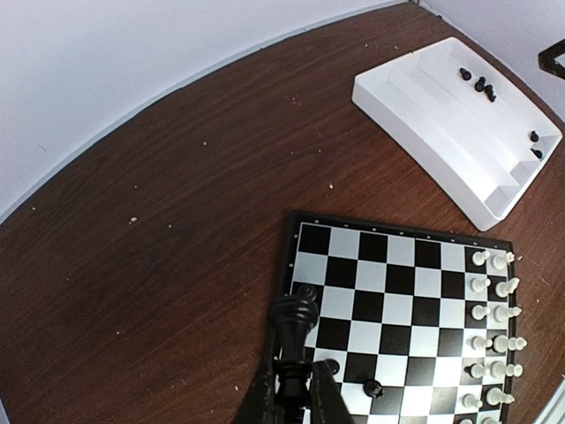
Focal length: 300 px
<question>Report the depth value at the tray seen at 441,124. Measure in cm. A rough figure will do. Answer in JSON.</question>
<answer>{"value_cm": 39}</answer>
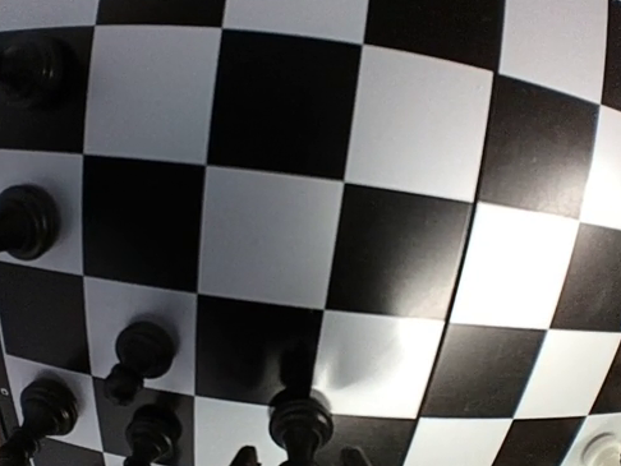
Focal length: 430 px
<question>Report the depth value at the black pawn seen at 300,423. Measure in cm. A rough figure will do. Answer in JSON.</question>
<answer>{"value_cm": 11}</answer>
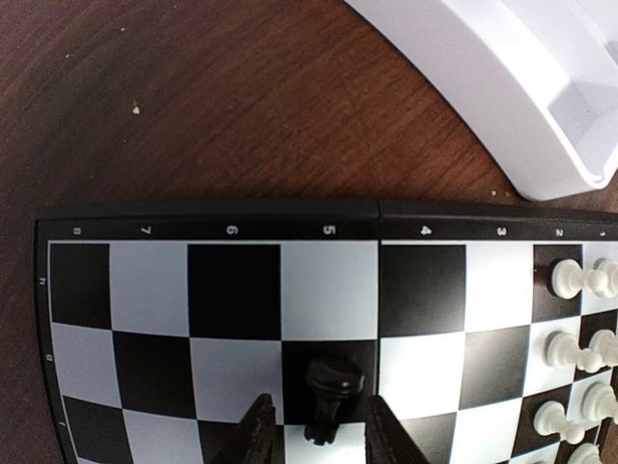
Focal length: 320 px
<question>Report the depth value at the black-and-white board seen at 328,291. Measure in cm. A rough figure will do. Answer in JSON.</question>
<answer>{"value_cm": 10}</answer>
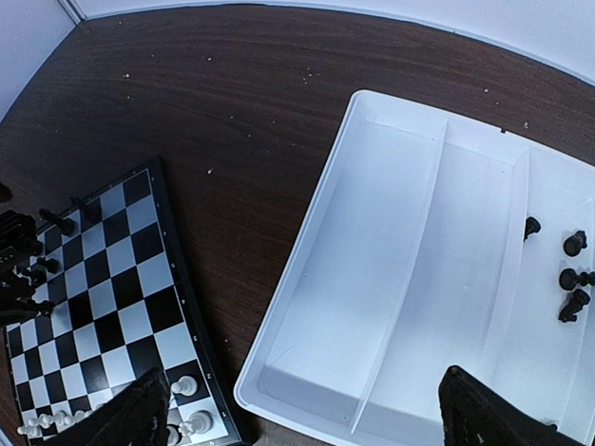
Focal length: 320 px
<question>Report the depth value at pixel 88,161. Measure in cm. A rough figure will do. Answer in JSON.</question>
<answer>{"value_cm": 34}</answer>
